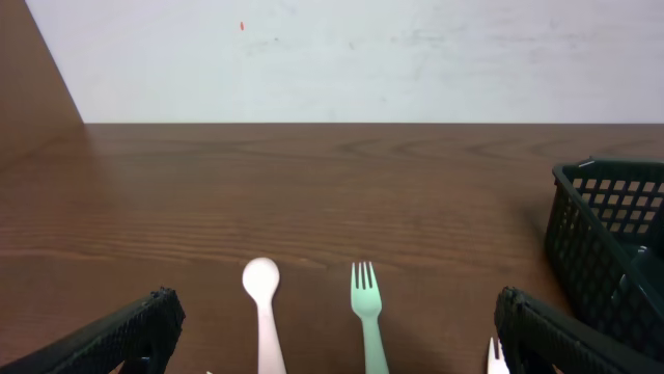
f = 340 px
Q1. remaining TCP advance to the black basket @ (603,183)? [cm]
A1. 22.7

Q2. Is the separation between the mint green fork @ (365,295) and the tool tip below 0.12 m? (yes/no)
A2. No

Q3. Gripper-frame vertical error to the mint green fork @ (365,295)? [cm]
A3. 13.9 down

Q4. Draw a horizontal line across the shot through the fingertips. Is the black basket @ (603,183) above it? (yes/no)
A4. Yes

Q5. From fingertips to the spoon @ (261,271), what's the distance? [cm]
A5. 23.9

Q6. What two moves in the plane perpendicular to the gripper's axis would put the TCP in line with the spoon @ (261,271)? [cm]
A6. 6.9 left / 14.0 down

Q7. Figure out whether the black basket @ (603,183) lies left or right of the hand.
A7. right

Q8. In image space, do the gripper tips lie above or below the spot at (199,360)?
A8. Above

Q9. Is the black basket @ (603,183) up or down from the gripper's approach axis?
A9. down

